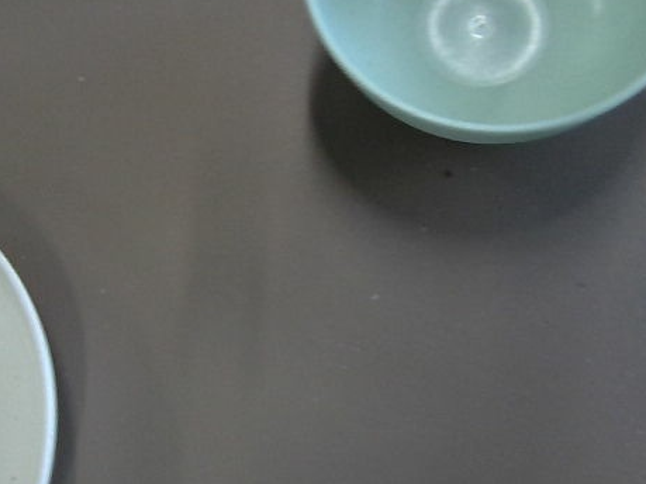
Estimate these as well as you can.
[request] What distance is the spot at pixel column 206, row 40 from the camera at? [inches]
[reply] I'd estimate 11.4 in.
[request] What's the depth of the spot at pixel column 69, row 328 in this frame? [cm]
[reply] I'd estimate 27.4 cm.
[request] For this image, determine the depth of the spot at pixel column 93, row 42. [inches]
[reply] 11.7 in.
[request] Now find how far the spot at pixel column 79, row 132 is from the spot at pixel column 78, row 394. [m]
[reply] I'd say 0.114 m.
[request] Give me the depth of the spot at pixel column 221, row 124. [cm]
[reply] Somewhere near 28.1 cm.
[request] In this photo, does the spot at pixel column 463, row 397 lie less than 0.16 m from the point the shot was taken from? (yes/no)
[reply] no
